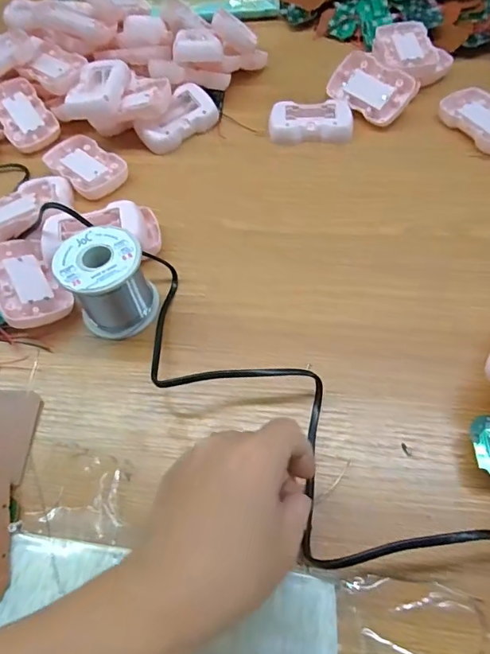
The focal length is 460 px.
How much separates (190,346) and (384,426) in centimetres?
15.5

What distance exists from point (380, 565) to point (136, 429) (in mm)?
177

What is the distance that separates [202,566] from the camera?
18.4 centimetres

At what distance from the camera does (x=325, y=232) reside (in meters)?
0.416

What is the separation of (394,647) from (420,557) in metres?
0.048

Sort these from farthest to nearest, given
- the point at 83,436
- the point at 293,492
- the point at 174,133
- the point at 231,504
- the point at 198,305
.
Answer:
the point at 174,133 > the point at 198,305 > the point at 83,436 > the point at 293,492 > the point at 231,504

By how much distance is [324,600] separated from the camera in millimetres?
256

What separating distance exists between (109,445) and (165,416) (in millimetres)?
43

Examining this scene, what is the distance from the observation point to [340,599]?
25.6cm

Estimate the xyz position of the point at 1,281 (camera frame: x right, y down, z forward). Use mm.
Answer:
(-199, -37, 374)

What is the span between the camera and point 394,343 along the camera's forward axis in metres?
0.348

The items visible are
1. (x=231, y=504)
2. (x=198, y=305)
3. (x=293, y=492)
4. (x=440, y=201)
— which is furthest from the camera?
(x=440, y=201)

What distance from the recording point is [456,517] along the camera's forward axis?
0.279 m

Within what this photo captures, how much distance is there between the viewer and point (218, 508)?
19.5cm

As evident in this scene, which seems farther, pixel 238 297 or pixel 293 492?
pixel 238 297

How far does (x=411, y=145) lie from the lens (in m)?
0.466

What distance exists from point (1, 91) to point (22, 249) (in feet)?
0.789

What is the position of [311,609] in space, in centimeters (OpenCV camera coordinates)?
(3.7, 15.6, 25.4)

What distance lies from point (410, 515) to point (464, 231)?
0.249 m

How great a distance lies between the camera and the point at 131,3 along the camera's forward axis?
57.0 cm

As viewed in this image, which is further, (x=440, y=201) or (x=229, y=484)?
(x=440, y=201)

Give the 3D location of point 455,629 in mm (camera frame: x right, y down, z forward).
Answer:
(114, 165, 249)

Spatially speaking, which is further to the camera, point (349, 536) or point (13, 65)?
point (13, 65)
